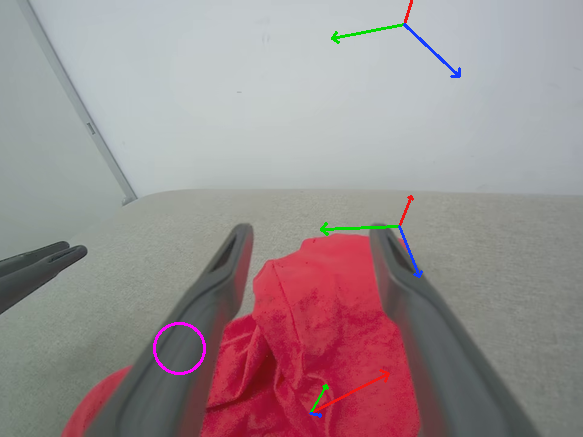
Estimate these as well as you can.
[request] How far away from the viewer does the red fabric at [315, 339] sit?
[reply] 19.4 cm
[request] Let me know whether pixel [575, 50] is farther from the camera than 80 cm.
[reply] no
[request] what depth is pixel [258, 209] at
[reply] 49.7 cm
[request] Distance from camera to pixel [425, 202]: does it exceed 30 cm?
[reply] yes
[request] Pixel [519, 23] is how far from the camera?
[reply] 40.8 cm
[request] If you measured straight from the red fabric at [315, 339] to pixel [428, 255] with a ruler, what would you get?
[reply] 17.4 cm
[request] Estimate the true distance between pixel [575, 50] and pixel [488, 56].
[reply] 11.9 cm
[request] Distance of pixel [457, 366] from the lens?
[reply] 5.8 cm
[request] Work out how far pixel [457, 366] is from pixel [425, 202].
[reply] 37.4 cm
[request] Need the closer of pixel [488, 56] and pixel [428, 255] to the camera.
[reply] pixel [428, 255]
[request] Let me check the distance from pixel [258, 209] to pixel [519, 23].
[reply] 49.5 cm
